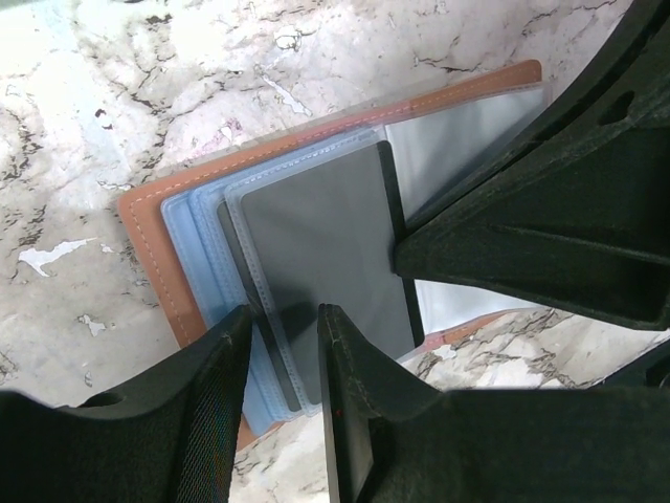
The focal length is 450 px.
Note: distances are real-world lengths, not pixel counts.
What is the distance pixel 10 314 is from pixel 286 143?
0.10 m

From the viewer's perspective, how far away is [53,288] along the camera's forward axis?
0.13 meters

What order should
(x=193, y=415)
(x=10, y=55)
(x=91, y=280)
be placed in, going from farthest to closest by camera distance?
(x=91, y=280)
(x=10, y=55)
(x=193, y=415)

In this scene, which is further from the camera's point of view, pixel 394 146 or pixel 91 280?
pixel 394 146

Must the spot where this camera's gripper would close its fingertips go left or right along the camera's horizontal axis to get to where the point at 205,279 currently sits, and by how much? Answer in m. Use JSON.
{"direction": "left", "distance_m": 0.025}

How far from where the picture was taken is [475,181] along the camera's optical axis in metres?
0.15

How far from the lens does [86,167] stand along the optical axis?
12.7 cm

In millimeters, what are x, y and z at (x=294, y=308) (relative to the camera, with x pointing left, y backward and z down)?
(15, -161, 20)

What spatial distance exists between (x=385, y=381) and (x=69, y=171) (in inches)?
4.16

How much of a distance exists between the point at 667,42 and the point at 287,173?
102 millimetres

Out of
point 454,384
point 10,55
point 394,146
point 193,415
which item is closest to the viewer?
point 193,415

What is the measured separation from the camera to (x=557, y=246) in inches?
5.69

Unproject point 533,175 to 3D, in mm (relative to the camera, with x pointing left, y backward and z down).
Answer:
(-56, -131, -21)

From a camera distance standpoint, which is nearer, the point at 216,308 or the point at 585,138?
the point at 585,138

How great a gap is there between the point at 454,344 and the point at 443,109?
10.3 centimetres

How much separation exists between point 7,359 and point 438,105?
0.547ft

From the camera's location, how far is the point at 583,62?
0.650 ft

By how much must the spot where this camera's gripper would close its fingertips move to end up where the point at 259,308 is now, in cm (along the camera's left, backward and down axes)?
(0.9, -0.7, -0.1)

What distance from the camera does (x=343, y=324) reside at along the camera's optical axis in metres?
0.12

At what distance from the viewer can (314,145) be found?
152mm

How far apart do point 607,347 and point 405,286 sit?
15.7cm

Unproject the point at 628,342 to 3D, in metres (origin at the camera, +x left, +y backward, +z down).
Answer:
(-0.169, -0.270, 0.052)

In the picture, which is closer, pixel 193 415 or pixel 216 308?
pixel 193 415

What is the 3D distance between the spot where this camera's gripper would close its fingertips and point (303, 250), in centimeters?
2.3

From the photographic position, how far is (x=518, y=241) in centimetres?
14.7

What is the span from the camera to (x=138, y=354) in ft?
0.48

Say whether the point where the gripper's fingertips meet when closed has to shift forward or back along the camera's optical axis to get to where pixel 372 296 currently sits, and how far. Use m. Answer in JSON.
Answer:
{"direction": "forward", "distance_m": 0.025}
